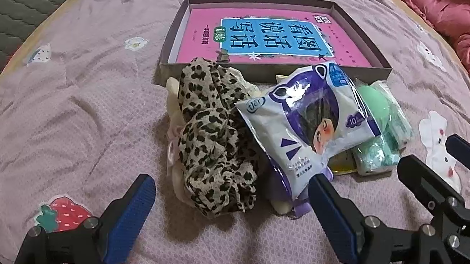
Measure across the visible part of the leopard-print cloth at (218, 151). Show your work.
Actual span: about 10.9 cm
Edges: (203, 59), (229, 212)
Span in pixels = sqrt((229 - 203)^2 + (212 - 59)^2) = 155 px
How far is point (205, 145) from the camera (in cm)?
12.8
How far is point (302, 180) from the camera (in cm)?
12.9
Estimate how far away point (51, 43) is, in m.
0.31
